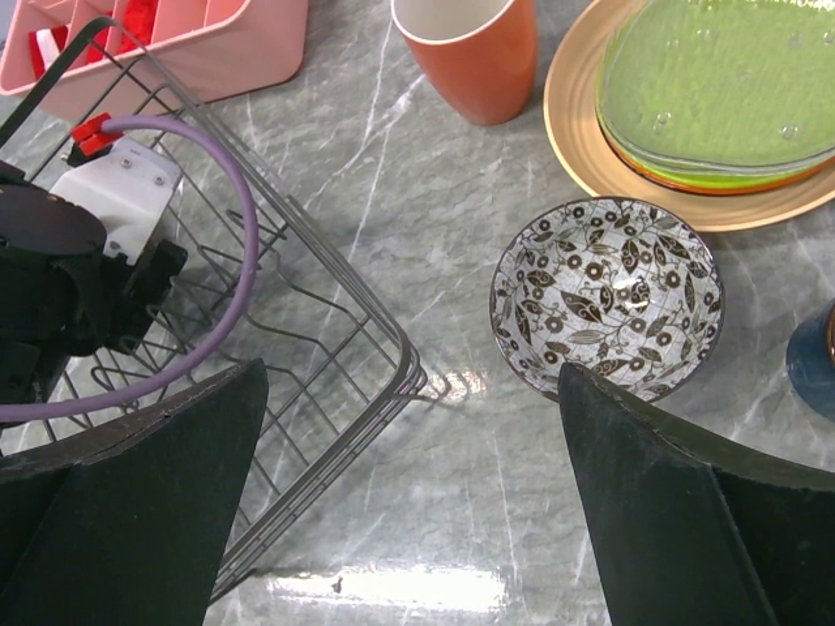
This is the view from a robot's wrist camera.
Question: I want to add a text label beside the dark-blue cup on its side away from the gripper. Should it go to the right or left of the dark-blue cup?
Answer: Right

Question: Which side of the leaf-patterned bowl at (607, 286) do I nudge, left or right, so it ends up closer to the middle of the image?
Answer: Right

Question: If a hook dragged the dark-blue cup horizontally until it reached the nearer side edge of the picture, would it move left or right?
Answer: Right

